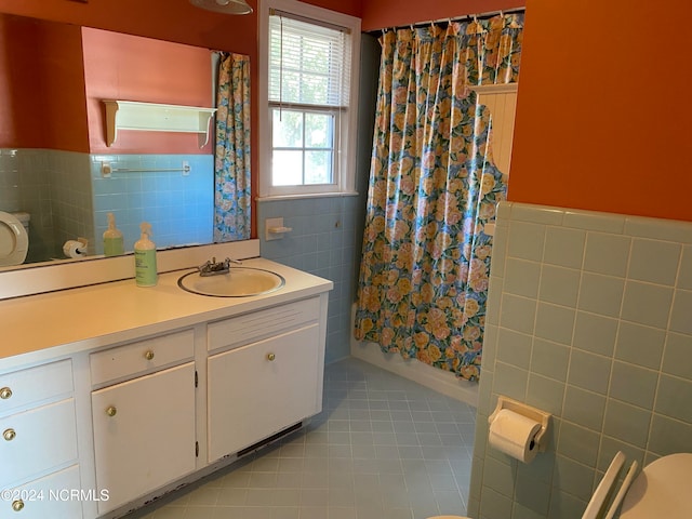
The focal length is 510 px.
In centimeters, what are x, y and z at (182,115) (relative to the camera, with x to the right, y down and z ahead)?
(-77, -68, 240)

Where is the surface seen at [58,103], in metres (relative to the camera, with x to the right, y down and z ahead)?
(-1.13, -0.62, 2.02)

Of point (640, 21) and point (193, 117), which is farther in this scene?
point (193, 117)

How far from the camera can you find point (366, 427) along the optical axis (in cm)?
273

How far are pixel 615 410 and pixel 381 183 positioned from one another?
2.05 meters

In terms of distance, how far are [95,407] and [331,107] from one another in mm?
2114

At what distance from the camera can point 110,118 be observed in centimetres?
215

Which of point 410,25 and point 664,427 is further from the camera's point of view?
point 410,25

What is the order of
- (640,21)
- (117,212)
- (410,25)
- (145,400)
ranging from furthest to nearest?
(410,25), (117,212), (145,400), (640,21)

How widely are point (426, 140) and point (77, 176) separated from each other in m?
1.78

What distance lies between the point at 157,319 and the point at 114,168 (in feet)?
2.50

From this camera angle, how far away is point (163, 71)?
7.58 feet

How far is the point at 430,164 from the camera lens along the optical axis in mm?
2896

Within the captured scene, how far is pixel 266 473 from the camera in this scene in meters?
2.35

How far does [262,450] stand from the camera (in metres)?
2.50

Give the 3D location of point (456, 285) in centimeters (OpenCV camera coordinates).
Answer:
(63, 15, 294)

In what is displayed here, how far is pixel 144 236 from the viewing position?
227cm

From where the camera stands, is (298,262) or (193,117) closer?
(193,117)

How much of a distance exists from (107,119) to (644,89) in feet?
6.41

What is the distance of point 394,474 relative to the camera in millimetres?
2369

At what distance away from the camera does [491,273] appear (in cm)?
166

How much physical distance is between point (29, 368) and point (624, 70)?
1910 millimetres

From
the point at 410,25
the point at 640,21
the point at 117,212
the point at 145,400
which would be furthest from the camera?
the point at 410,25
